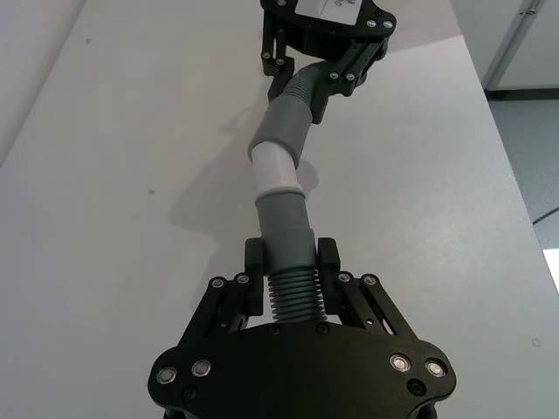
pixel column 353, row 56 depth - 0.196 m
camera-to-pixel column 73, row 388 distance - 0.209 m
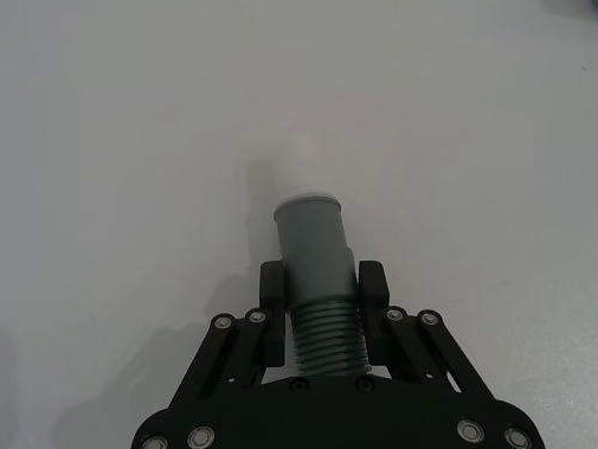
pixel column 431, row 90 depth - 0.219 m
camera-to-pixel column 595, row 120 distance - 0.208 m
